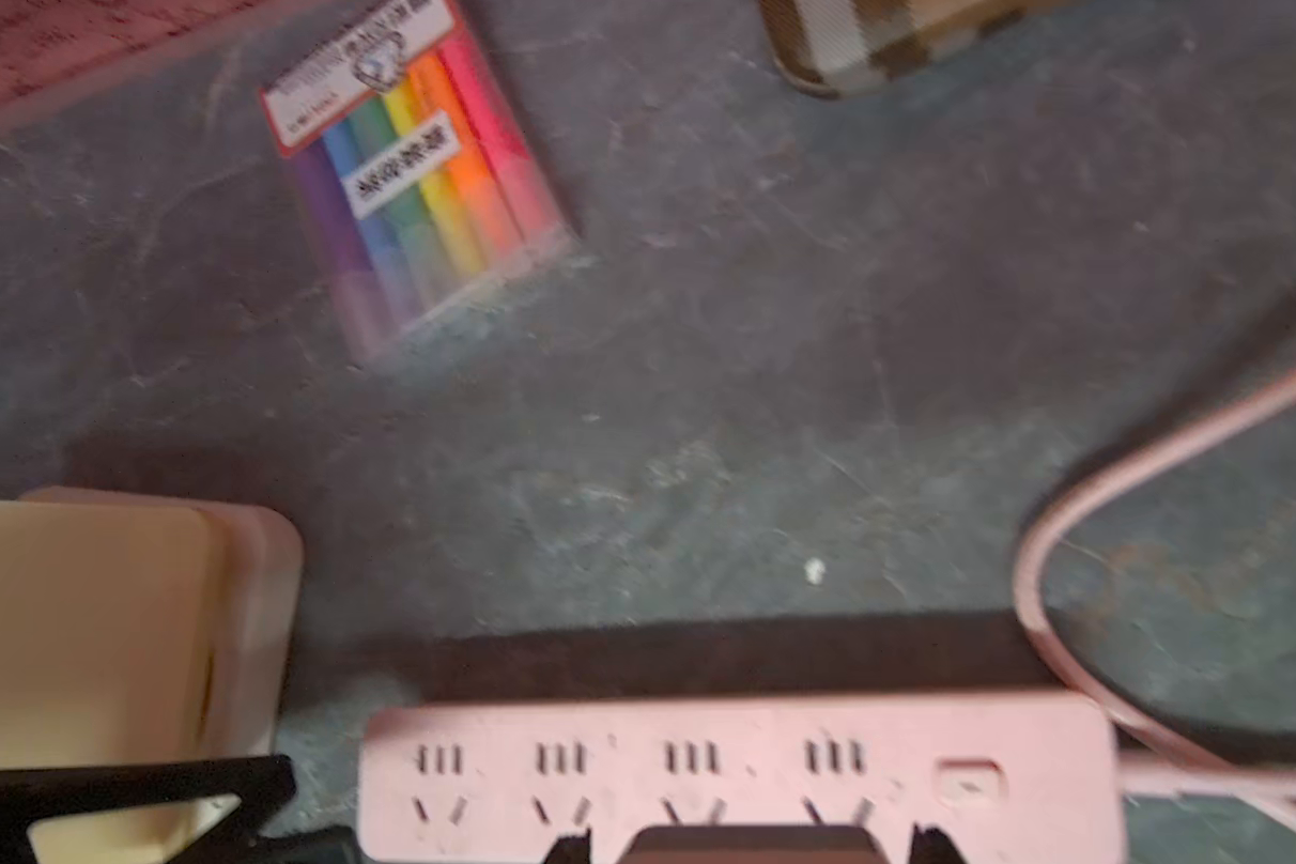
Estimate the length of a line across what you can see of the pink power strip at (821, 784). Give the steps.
True span ≈ 22.9 cm
Edge pixels: (360, 784), (1117, 784)
Span in pixels = 1117 − 360 = 757 px
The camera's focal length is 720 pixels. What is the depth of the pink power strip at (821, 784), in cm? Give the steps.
Depth = focal length × true span / span in pixels = 720 × 22.9 / 757 = 21.8 cm
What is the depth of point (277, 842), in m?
0.18
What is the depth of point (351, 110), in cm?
29.5
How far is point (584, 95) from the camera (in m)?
0.29
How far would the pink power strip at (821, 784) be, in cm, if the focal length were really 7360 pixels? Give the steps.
Depth = focal length × true span / span in pixels = 7360 × 22.9 / 757 = 222.6 cm
